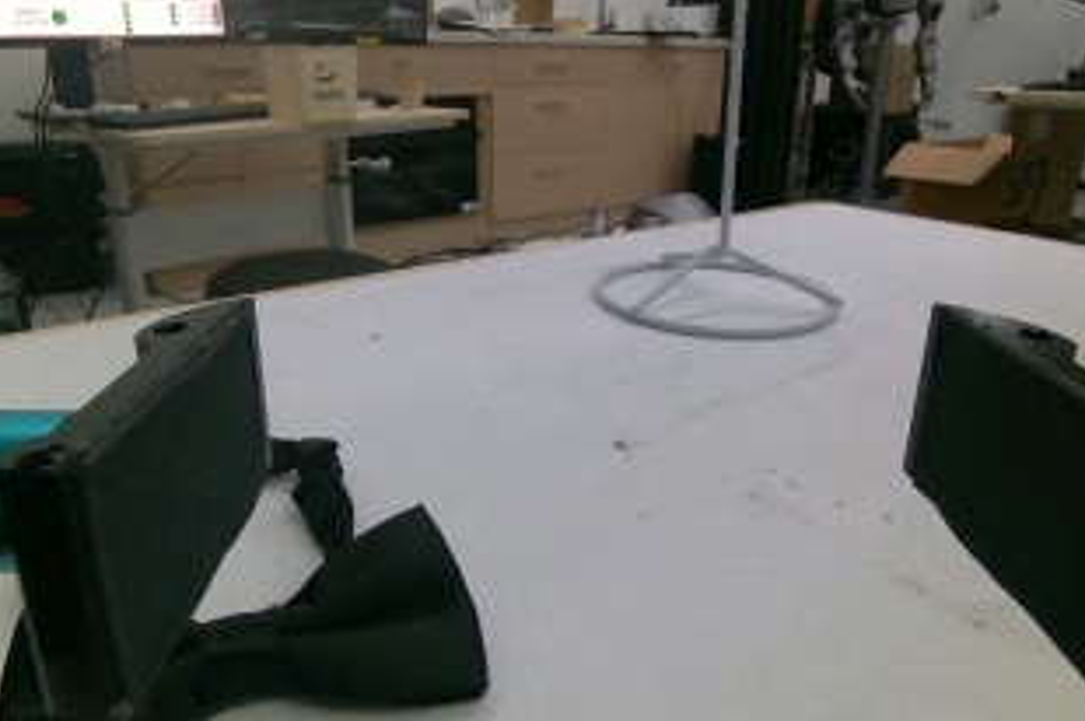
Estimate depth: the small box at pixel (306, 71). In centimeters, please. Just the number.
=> 145.2
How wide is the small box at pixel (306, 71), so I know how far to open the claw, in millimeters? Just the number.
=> 174
